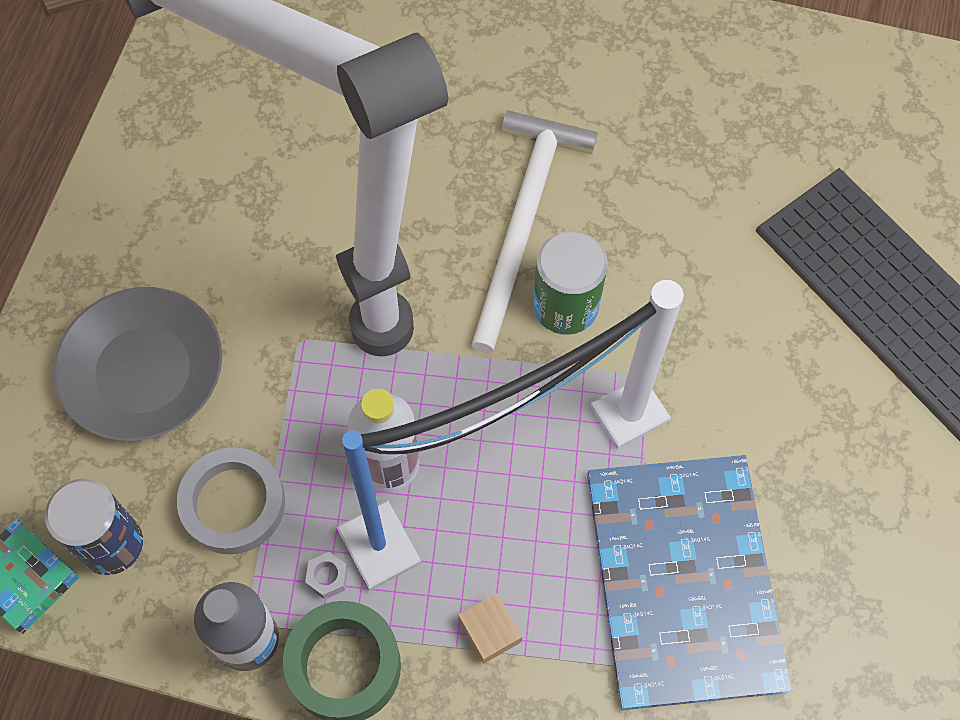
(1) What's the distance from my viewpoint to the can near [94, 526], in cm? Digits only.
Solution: 121
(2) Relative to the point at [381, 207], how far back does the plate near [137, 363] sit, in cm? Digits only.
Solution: 36
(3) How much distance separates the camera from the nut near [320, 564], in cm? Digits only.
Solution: 130
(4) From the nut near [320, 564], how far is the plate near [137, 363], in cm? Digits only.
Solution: 31
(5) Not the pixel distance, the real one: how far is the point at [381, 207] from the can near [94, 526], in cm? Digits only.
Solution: 43
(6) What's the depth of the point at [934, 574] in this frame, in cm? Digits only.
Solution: 132
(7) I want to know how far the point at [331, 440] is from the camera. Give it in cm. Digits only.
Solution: 137
